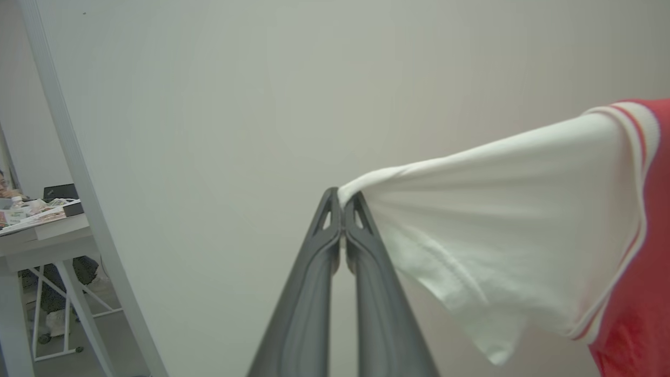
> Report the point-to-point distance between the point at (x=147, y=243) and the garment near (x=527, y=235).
around 419 mm
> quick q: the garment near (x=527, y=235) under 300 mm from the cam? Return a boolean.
true
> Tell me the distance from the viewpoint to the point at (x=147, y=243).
around 352 mm
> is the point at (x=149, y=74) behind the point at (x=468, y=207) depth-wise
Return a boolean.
true
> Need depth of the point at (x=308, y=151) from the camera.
around 354 mm
